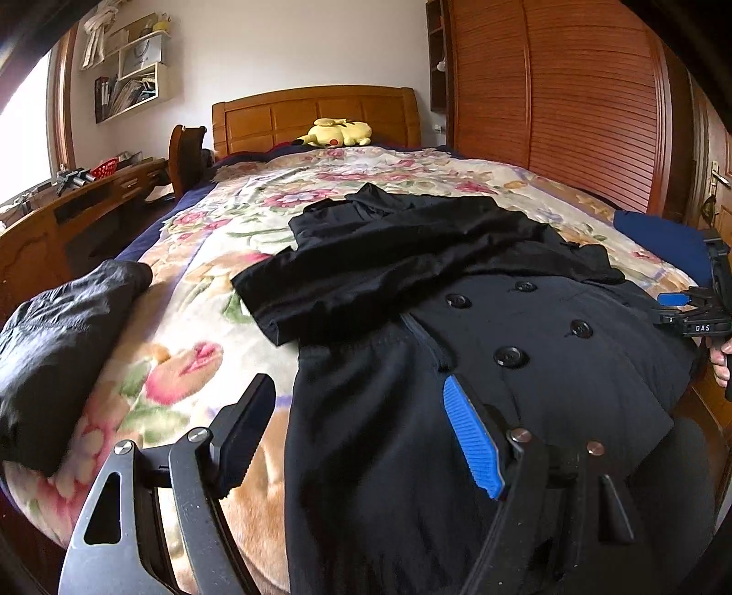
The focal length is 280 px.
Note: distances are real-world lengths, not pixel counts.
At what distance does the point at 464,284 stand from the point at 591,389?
0.17 meters

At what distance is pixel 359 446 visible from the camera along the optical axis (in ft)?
0.43

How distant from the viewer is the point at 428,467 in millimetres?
121

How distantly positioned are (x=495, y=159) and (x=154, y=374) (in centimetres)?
158.0

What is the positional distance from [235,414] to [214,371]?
145mm

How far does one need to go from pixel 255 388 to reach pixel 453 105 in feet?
6.25

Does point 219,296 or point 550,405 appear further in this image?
point 219,296

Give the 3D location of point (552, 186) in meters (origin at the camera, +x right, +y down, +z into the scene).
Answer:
(0.622, -0.390, 0.694)

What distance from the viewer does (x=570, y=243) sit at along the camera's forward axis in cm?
34.1

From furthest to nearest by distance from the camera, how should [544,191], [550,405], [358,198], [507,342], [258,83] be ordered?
1. [258,83]
2. [544,191]
3. [358,198]
4. [507,342]
5. [550,405]

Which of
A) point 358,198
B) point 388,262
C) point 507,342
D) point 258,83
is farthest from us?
point 258,83

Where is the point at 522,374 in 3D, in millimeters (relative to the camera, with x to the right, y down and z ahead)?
(112, 46, 168)

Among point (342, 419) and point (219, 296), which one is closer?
point (342, 419)

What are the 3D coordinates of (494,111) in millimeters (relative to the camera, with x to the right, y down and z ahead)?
(696, -1013, 1080)

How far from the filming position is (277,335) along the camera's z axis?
0.21m

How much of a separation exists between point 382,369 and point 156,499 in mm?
151

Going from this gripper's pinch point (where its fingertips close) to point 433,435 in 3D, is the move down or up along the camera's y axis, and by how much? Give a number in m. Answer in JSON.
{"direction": "down", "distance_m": 0.034}

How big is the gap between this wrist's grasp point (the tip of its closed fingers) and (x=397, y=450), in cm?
4.3

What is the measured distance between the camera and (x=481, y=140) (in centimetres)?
126.6

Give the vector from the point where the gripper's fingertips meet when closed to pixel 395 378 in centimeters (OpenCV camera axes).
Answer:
(2.3, 1.1, 4.6)

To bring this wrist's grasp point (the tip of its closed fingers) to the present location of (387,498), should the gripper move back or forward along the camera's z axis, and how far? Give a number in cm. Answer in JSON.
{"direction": "back", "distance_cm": 2.1}

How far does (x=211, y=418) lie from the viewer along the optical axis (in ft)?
0.52

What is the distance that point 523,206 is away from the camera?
593mm

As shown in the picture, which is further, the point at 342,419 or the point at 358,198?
the point at 358,198

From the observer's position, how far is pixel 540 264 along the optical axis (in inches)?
12.11

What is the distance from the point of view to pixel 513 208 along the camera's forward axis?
0.57 meters

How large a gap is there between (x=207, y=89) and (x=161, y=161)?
571mm
